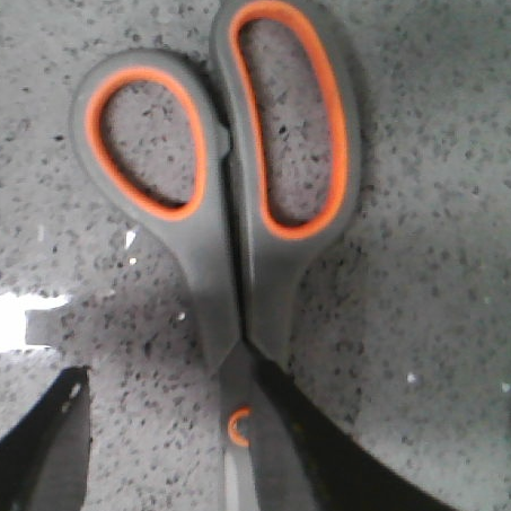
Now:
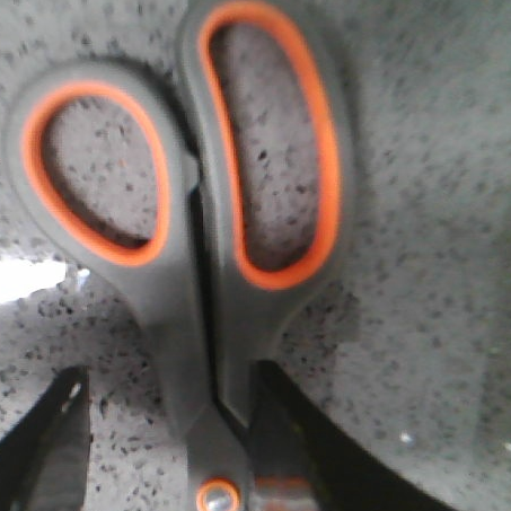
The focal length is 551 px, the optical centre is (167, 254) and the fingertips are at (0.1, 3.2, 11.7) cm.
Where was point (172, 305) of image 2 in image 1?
[206, 256]
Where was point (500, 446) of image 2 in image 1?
[495, 385]
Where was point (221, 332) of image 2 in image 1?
[248, 278]
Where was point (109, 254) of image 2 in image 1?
[155, 210]
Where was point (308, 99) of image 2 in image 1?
[319, 81]
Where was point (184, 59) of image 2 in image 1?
[217, 47]
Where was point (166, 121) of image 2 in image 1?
[202, 97]
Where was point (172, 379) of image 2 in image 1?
[206, 322]
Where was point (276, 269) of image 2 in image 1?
[295, 225]
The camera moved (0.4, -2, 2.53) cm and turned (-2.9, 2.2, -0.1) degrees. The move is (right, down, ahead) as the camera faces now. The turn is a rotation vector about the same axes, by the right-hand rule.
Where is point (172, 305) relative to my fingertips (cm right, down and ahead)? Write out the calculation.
Match in image 1: (206, 256)
Lens distortion: small
Without the rotation = (206, 256) rotated by (2.9, -2.2, 0.1) degrees = (185, 228)
Parallax in y = 228 − 305 = -77 px
Pixels from centre = 228 − 254 = -26 px
Depth = (focal length × move down − pixels from centre × move ahead) ÷ parallax = (551 × (-2) − (-26) × 2.53) ÷ (-77) = (-1102 − (-65.78)) ÷ (-77) = -1036.22 ÷ (-77) = 13.5 cm
Right of the camera = (x − centre x) × depth ÷ focal length = (172 − 167) × 13.5 ÷ 551 = 0.1 cm
Down from the camera = (y − centre y) × depth ÷ focal length = (305 − 254) × 13.5 ÷ 551 = 1.2 cm
From the fingertips = (right, down, depth) − fingertips = (0.1, 1.2, 13.5) − (0.1, 3.2, 11.7) = (0.0, -2.0, 1.8) cm
Would the fingertips close on that exact spot? no
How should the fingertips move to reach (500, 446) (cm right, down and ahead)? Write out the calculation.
Match in image 1: (495, 385)
Lens distortion: small
Without the rotation = (495, 385) rotated by (2.9, -2.2, 0.1) degrees = (464, 354)
Parallax in y = 354 − 446 = -92 px
Pixels from centre = 354 − 254 = 100 px
Depth = (focal length × move down − pixels from centre × move ahead) ÷ parallax = (551 × (-2) − 100 × 2.53) ÷ (-92) = (-1102 − 253) ÷ (-92) = -1355 ÷ (-92) = 14.7 cm
Right of the camera = (x − centre x) × depth ÷ focal length = (500 − 167) × 14.7 ÷ 551 = 8.9 cm
Down from the camera = (y − centre y) × depth ÷ focal length = (446 − 254) × 14.7 ÷ 551 = 5.1 cm
From the fingertips = (right, down, depth) − fingertips = (8.9, 5.1, 14.7) − (0.1, 3.2, 11.7) = (8.8, 1.9, 3.0) cm
Would the fingertips close on that exact spot? no
